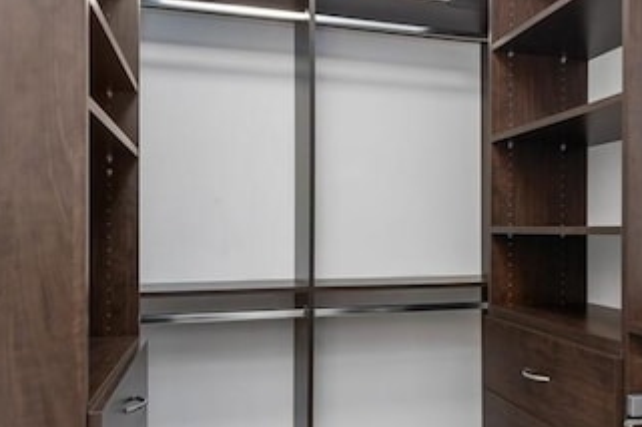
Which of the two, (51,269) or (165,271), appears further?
(165,271)

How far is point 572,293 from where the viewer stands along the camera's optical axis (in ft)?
6.75

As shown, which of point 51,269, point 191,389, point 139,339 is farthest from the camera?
point 191,389

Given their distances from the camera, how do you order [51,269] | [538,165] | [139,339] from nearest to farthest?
[51,269] < [139,339] < [538,165]

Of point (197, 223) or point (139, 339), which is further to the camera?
point (197, 223)

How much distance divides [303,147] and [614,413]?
54.9 inches

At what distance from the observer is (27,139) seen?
3.53 feet

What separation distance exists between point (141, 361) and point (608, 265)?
1.46m

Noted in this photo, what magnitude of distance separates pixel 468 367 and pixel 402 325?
369mm

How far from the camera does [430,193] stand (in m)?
2.61

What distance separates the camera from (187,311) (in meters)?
2.02

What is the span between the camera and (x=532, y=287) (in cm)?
202

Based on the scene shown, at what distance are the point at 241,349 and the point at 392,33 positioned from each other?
136cm

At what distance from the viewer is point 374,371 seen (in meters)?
2.56

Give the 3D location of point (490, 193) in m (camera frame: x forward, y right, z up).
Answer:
(2.00, 0.57, 0.07)

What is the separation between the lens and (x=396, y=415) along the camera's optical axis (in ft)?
8.46

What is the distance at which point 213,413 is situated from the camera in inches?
96.5

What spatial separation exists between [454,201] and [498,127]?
662 mm

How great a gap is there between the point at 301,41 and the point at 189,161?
62cm

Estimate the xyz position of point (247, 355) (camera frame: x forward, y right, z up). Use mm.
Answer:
(2477, -280, -567)

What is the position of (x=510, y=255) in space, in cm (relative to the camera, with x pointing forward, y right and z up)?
(201, 64, -14)

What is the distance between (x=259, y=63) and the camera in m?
2.49
